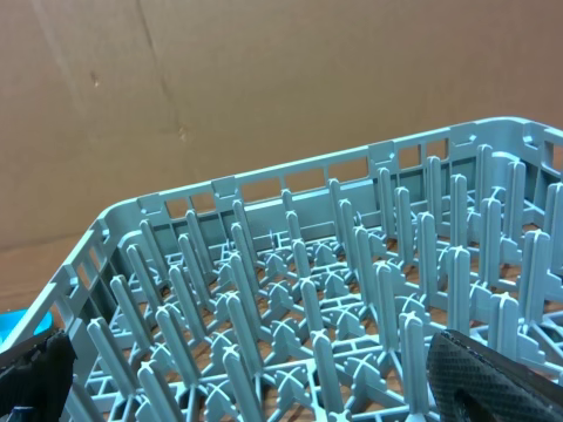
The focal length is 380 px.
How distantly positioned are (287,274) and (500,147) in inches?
11.13

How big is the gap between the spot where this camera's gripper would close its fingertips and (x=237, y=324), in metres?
0.19

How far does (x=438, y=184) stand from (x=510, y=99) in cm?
24.7

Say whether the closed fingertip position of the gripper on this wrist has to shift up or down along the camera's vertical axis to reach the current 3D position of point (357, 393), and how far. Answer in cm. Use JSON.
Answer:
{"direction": "down", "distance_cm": 9.8}

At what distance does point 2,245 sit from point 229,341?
570 mm

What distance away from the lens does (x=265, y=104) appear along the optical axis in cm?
56.6

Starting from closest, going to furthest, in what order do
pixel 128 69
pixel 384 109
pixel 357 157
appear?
pixel 357 157, pixel 128 69, pixel 384 109

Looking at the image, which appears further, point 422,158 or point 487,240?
point 422,158

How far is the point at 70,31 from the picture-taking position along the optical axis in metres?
0.51

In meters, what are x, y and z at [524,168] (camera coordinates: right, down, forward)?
(0.248, -0.044, 0.407)

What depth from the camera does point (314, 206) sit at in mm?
466

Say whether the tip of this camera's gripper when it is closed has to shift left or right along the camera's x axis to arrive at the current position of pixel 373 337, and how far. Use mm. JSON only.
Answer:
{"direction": "right", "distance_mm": 84}

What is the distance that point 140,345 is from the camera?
13.79 inches

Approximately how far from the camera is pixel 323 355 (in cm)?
24.6

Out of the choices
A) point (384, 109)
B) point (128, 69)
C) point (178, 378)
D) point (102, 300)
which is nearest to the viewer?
point (178, 378)

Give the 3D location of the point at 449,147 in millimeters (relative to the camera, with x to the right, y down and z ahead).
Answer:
(192, -73, 451)

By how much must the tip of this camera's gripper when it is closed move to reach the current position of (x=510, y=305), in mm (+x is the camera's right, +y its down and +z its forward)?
(152, 25, 156)

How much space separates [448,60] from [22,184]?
2.275ft

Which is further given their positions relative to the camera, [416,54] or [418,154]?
[416,54]

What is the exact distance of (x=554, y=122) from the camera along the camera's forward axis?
0.60m

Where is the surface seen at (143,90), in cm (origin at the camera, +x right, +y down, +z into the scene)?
(-20.5, -17.8, 54.8)

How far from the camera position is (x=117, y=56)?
526 mm

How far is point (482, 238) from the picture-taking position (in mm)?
348

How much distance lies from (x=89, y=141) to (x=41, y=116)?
0.262 feet

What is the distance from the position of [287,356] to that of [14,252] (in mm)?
574

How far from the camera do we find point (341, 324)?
1.109ft

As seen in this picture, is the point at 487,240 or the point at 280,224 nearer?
the point at 487,240
